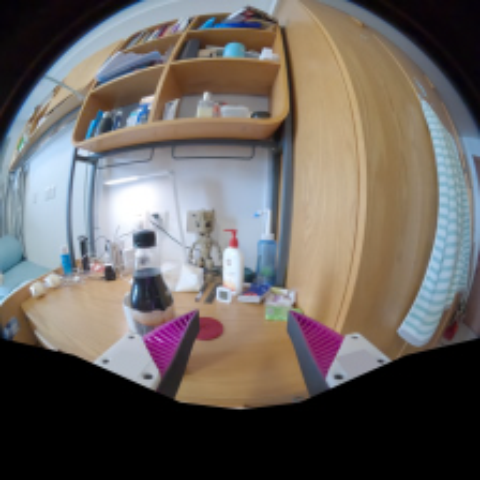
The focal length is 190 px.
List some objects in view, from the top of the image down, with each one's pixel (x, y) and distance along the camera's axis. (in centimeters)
1. wooden robot figurine: [204, 219], 61.5 cm
2. blue small bottle: [266, 247], 60.2 cm
3. white pump bottle: [232, 258], 55.0 cm
4. green tissue pack: [279, 303], 49.7 cm
5. red round coaster: [208, 328], 38.7 cm

